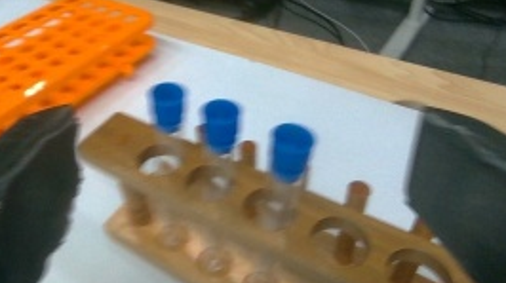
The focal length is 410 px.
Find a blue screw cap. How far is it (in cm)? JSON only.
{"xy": [166, 92], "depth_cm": 18.1}
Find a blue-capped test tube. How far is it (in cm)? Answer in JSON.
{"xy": [291, 139], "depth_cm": 15.2}
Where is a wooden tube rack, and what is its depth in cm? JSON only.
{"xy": [368, 278], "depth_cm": 14.9}
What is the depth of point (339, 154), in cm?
30.8
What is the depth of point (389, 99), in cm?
38.0
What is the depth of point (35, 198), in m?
0.072
